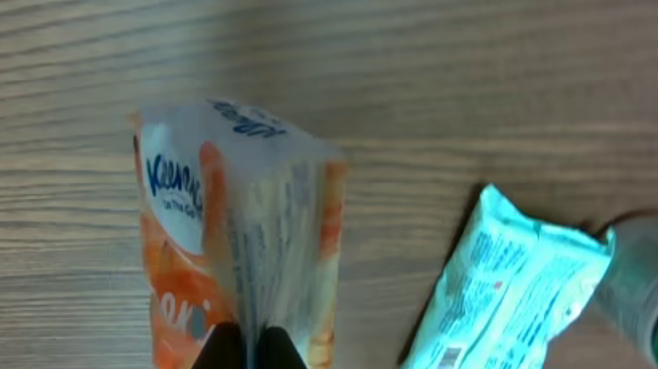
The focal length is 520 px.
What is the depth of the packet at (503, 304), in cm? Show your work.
Real size: about 6.9 cm
Opposite edges: (441, 277), (560, 329)
Size in pixels = sqrt((560 - 441)^2 + (329 - 277)^2) = 130 px
Depth = focal length * real size / size in pixels = 520 * 6.9 / 130 = 27.6 cm
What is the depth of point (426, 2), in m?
0.251
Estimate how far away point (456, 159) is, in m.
0.277
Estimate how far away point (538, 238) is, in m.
0.264
